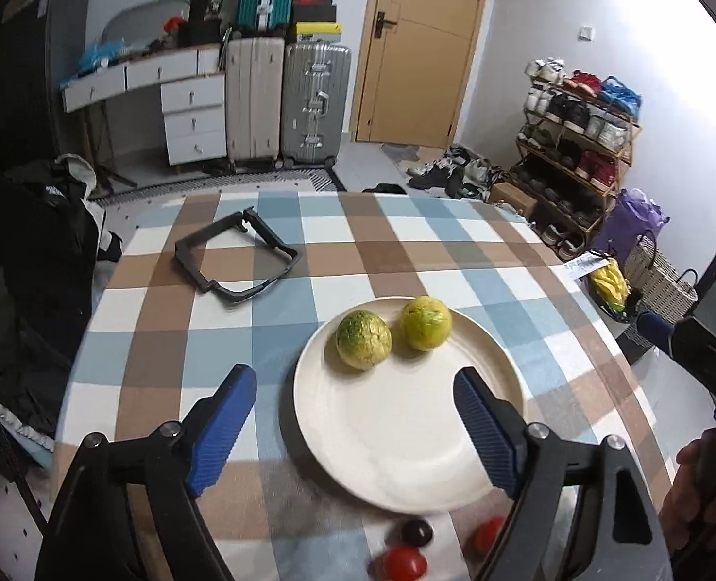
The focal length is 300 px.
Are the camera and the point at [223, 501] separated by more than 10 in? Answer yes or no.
No.
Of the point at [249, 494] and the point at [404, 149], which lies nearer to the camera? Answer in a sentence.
Between the point at [404, 149] and the point at [249, 494], the nearer to the camera turns out to be the point at [249, 494].
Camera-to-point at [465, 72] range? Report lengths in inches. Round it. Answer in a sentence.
Seen from the camera, the point at [465, 72] lies at a depth of 72 in.
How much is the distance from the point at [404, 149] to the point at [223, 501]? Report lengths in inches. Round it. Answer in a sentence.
The segment joining the point at [404, 149] and the point at [223, 501] has a length of 95 in.
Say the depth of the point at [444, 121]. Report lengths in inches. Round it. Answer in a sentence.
Along the camera's viewing axis, the point at [444, 121] is 85 in out.
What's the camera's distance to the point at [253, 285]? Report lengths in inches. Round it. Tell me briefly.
The point at [253, 285] is at a depth of 12 in.
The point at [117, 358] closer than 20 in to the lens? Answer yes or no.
Yes.
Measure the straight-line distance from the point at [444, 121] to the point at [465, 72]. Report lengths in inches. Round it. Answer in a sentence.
The actual distance between the point at [444, 121] and the point at [465, 72] is close to 20 in.
